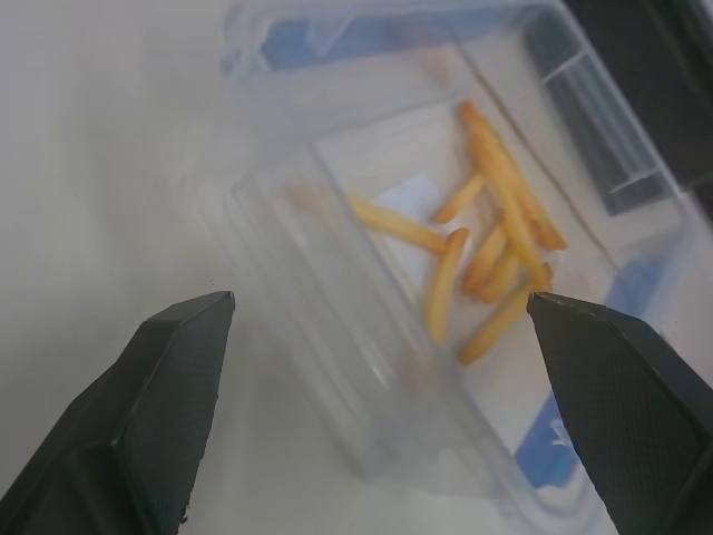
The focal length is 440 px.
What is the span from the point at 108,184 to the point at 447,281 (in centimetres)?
11.3

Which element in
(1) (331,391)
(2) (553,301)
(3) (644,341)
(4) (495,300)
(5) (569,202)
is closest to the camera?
(3) (644,341)

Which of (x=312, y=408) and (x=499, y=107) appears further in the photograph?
(x=499, y=107)

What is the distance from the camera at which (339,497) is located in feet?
0.389

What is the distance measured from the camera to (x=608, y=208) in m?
0.255

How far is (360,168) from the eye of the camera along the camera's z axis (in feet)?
0.551

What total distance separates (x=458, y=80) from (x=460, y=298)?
121 mm

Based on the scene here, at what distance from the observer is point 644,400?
0.211 ft

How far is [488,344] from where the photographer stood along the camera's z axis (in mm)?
162

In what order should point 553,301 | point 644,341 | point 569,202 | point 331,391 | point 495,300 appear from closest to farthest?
point 644,341, point 553,301, point 331,391, point 495,300, point 569,202

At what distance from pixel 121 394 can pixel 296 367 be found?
6.7cm

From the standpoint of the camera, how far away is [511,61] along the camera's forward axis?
0.852 ft

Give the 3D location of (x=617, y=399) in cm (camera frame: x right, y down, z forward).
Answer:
(4.2, 2.1, 7.0)

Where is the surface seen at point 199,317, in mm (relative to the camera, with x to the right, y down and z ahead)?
(-29, 9, 81)

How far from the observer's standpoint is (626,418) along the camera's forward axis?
6.8 centimetres

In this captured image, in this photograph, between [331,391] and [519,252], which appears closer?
[331,391]

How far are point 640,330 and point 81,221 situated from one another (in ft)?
0.412

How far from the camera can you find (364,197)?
0.163m

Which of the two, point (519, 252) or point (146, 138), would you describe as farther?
point (519, 252)

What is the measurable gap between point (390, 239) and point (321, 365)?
0.055m

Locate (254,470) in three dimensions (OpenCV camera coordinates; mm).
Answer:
(-26, 51, 110)

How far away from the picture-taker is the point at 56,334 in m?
0.099

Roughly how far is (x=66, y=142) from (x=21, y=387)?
0.212 ft
